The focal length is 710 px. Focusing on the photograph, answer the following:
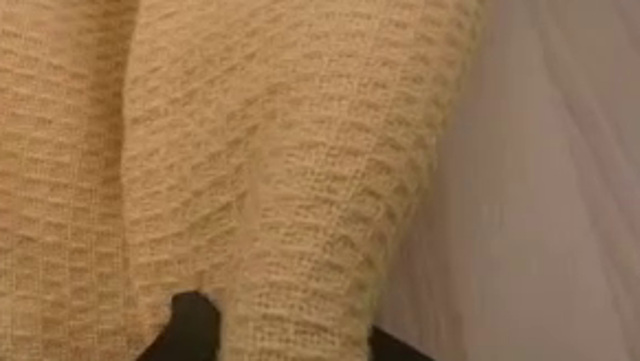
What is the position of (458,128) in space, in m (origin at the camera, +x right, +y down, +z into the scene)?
(0.023, -0.009, 0.128)

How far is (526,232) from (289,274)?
49 mm

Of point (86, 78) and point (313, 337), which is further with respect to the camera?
point (86, 78)

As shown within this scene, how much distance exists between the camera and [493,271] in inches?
4.54

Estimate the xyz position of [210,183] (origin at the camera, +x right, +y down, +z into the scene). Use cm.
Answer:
(-1.6, 0.1, 10.2)

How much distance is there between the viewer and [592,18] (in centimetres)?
14.6

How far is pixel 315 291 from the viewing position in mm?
86

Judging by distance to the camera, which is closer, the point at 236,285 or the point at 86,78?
the point at 236,285

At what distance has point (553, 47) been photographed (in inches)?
5.56

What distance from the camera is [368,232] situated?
3.61 inches

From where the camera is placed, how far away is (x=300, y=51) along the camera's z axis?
0.103 metres

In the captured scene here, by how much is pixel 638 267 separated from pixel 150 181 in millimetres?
77

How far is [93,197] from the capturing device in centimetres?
10.7

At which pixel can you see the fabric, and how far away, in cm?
[302, 260], 8.7 cm

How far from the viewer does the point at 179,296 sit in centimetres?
10.1

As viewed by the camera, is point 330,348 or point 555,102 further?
point 555,102

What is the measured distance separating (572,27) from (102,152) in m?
0.091
